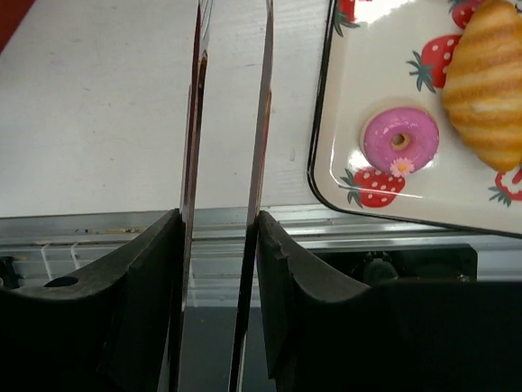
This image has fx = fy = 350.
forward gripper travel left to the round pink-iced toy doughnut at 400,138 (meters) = 0.155
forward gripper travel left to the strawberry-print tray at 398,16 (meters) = 0.242
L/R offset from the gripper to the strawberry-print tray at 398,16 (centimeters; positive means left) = -15.8
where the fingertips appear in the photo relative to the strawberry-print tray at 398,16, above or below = below
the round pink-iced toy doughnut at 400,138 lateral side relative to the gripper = right
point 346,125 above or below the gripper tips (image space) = above
